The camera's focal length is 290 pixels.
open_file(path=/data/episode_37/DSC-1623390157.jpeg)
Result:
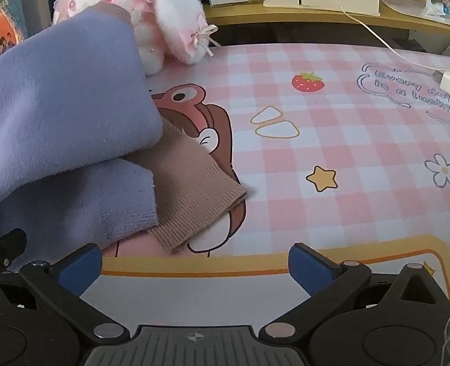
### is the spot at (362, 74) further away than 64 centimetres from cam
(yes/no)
No.

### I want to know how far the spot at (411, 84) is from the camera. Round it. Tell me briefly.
Somewhere near 29 centimetres.

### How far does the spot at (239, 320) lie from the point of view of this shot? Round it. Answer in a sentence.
I'd say 16 centimetres.

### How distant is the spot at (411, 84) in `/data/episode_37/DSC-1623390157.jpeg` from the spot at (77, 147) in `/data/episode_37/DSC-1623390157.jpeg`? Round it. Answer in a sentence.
They're about 36 centimetres apart.

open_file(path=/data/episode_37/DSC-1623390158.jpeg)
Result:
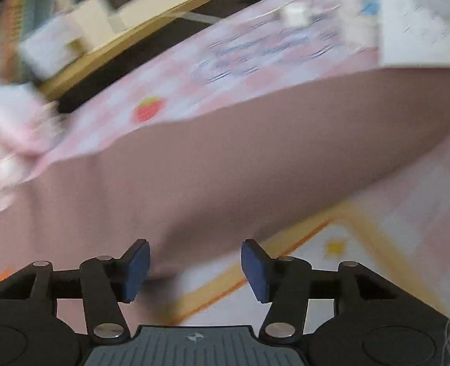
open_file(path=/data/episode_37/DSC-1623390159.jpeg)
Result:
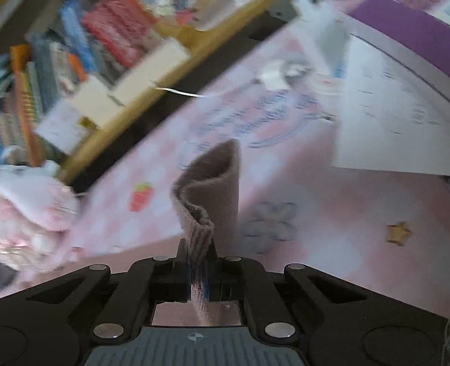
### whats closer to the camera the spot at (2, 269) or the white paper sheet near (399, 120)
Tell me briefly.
Looks like the white paper sheet near (399, 120).

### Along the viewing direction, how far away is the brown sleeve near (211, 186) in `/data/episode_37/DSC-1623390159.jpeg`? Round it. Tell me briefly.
Maybe 15 centimetres.

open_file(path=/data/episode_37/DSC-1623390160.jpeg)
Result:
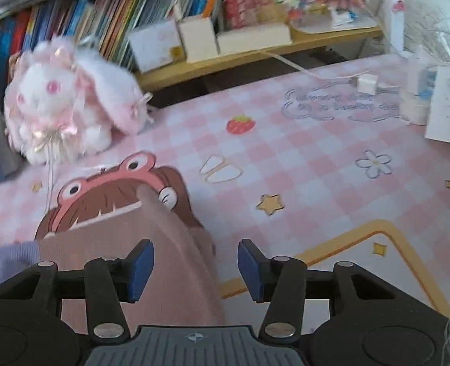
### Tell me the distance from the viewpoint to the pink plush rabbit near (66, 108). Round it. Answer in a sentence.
It's roughly 32 centimetres from the lens.

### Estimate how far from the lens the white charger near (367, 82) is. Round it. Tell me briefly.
Estimated at 35 centimetres.

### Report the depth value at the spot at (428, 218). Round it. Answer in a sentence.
That's 22 centimetres.

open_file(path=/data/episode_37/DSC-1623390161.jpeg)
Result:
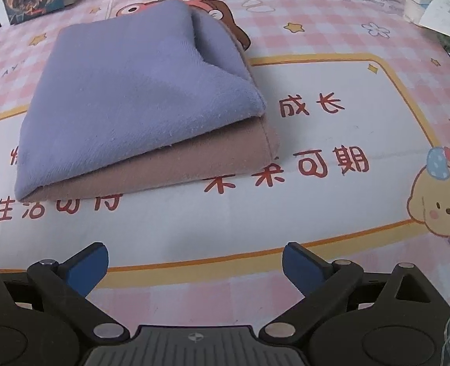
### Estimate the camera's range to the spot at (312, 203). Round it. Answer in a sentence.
I'd estimate 20 centimetres.

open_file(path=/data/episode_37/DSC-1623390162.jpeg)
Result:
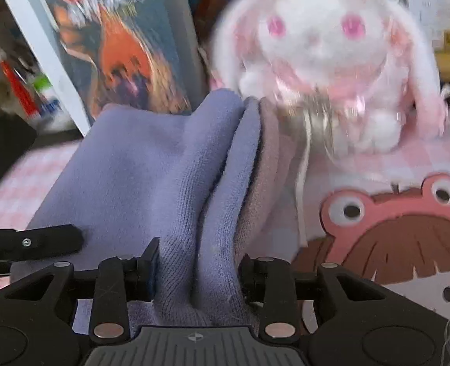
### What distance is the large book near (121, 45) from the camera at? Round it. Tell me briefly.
Depth: 25 centimetres.

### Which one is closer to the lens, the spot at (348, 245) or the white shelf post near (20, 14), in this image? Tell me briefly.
The spot at (348, 245), by the look of it.

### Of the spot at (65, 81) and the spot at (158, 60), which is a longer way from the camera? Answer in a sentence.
That's the spot at (65, 81).

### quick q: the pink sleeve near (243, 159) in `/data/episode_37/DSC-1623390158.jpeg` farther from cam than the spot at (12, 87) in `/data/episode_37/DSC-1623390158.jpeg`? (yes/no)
No.

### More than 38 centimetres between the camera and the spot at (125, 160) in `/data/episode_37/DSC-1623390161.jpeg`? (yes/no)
No.

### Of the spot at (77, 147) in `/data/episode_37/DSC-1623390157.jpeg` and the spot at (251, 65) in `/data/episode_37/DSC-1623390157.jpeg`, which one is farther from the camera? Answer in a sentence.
The spot at (251, 65) in `/data/episode_37/DSC-1623390157.jpeg` is farther.

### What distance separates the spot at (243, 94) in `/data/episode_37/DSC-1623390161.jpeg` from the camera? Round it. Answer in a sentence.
It's about 17 centimetres away.

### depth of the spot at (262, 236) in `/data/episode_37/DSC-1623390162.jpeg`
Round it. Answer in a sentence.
I'd say 21 centimetres.

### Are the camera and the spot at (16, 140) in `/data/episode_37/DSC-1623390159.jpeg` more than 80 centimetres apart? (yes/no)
No.

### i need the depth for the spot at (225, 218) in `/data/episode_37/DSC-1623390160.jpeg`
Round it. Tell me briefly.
Looks like 26 centimetres.

